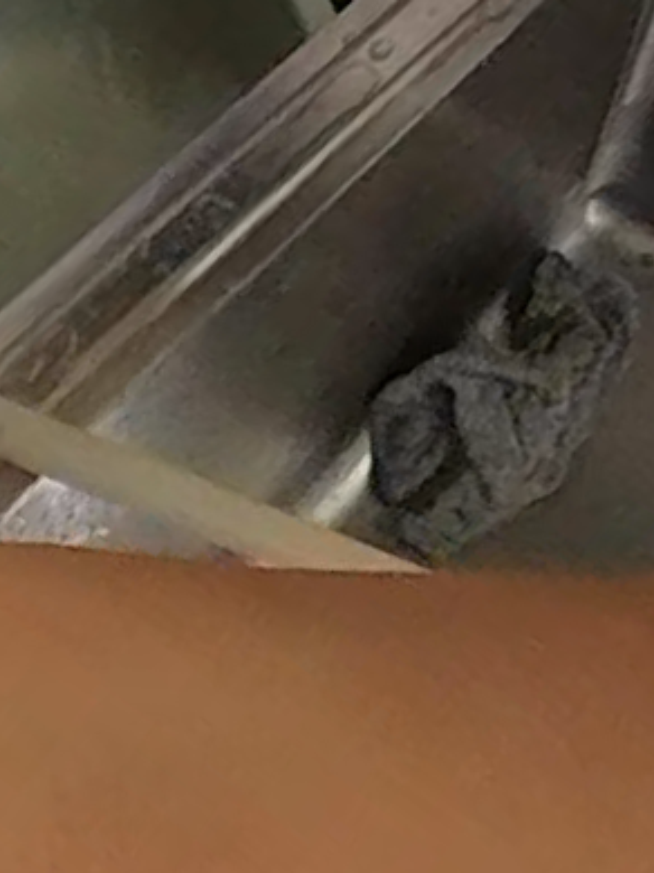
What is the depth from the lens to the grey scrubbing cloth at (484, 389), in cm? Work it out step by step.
Edge pixels: (380, 519), (636, 298)
True size across the line of sight ≈ 16.9 cm
Size in the image = √((636 - 380)² + (519 - 298)²) = 338 px
Focal length ≈ 1240 px
Depth = focal length × true size / size in the image = 1240 × 16.9 / 338 = 62.0 cm
